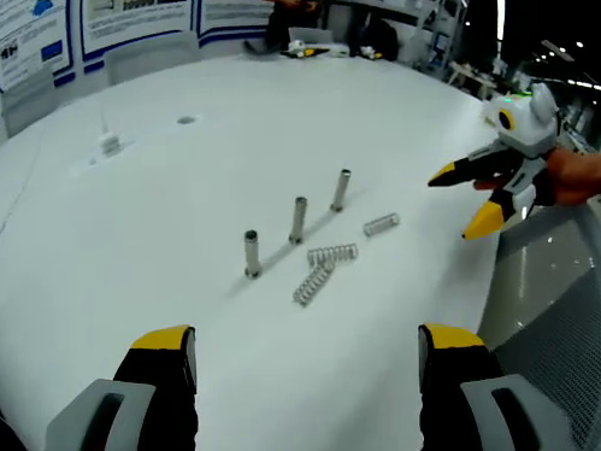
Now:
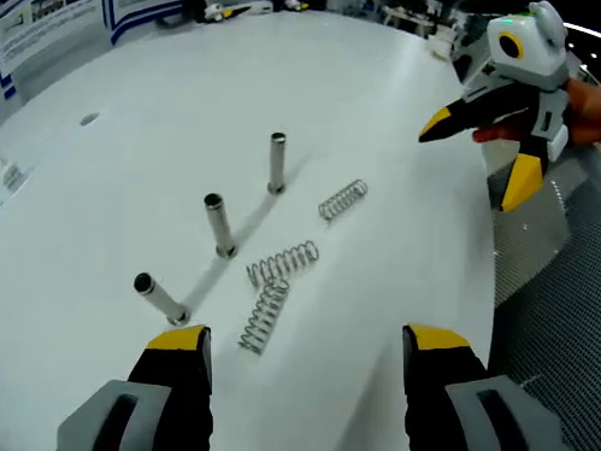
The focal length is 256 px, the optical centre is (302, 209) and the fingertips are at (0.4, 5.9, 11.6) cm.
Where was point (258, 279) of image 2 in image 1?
[314, 259]
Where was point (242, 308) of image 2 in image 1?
[299, 276]
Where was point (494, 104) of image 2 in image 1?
[492, 163]
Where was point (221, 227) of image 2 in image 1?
[299, 220]
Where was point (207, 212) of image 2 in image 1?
[295, 207]
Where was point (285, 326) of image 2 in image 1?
[325, 296]
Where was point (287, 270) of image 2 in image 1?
[334, 258]
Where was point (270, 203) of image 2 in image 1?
[330, 216]
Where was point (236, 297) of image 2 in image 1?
[296, 269]
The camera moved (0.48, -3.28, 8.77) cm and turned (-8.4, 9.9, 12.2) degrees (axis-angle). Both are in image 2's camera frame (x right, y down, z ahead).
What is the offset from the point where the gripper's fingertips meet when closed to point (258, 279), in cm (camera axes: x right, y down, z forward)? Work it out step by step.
In image 1: (314, 259)
Lens distortion: small
With the camera's turn undone = (314, 259) rotated by (8.4, -9.9, -12.2) degrees = (276, 222)
Disparity in y = 222 - 279 = -57 px
Pixels from centre = 222 - 209 = 13 px
Depth = (focal length * move down - pixels from centre * move ahead) / disparity = (256 * (-3.28) - 13 * 8.77) / (-57) = (-839.68 - 114.01) / (-57) = -953.69 / (-57) = 16.7 cm
Right of the camera ≈ -3.0 cm
Down from the camera ≈ 4.7 cm
From the fingertips = (right, down, depth) - fingertips = (-3.0, 4.7, 16.7) - (0.4, 5.9, 11.6) = (-3.4, -1.2, 5.1) cm
Would closing now pinch that exact spot? no
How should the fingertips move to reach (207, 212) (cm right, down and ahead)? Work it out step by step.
In image 1: (295, 207)
Lens distortion: too large to triangulate
Depth ≈ 14.4 cm
Right of the camera ≈ -5.6 cm
Down from the camera ≈ 0.2 cm
From the fingertips = (right, down, depth) - fingertips = (-5.6, 0.2, 14.4) - (0.4, 5.9, 11.6) = (-6.0, -5.7, 2.8) cm
Would closing now pinch that exact spot? no
